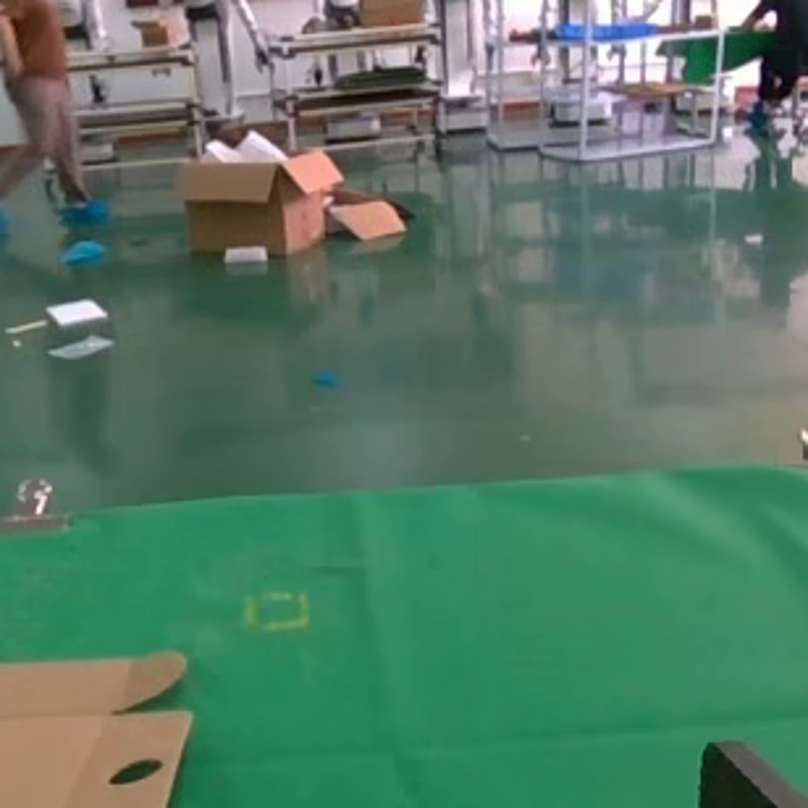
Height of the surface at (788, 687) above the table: 0.0in
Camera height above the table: 13.3in
